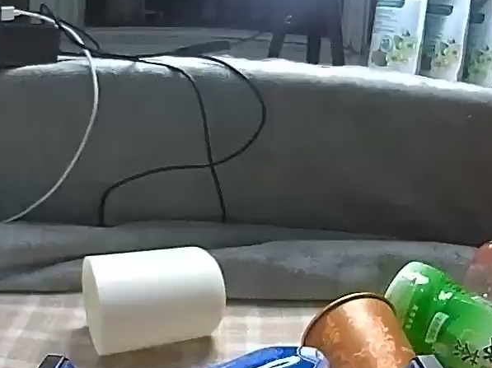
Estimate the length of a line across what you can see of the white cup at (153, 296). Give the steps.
True span ≈ 6.9 cm
Endpoints: (148, 251), (160, 346)
Span in pixels = sqrt((160 - 148)^2 + (346 - 251)^2) = 96 px
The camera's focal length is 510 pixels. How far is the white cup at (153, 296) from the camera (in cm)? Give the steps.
Distance = focal length * true span / span in pixels = 510 * 6.9 / 96 = 36.7 cm
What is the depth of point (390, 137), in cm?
45.0
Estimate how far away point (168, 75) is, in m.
0.42
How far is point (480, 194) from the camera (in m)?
0.48
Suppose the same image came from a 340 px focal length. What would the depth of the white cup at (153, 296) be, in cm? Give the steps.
Distance = focal length * true span / span in pixels = 340 * 6.9 / 96 = 24.4 cm
